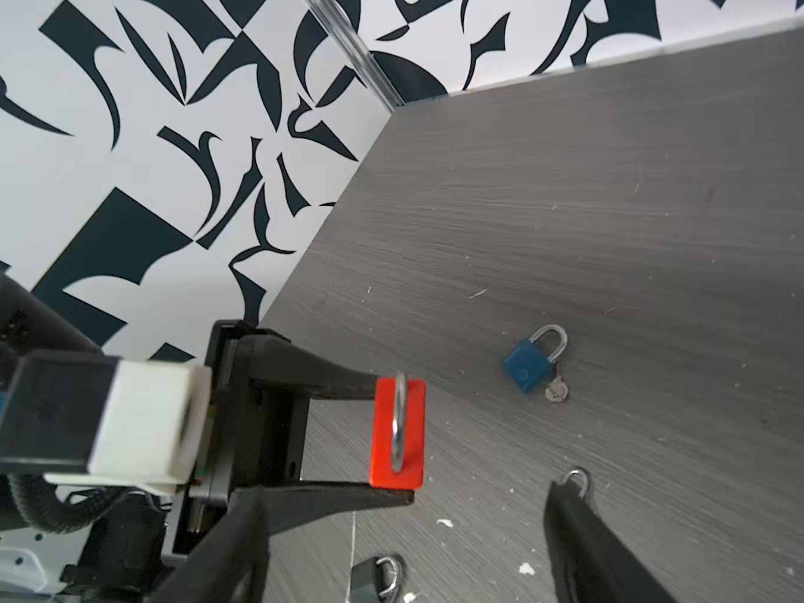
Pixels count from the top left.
- If a radar at the camera scanned the scene, which of the red padlock located at (397, 442) or the blue padlock located at (528, 364) would give the longer echo delay?
A: the red padlock
B: the blue padlock
- B
- To put the blue padlock located at (528, 364) at the image centre by turning the camera, should the camera turn right or left?
A: left
B: right
- B
- If the camera turned away from the blue padlock located at (528, 364) by mistake, from which edge of the view would the blue padlock located at (528, 364) leave, right or left?
A: left
B: right
- B
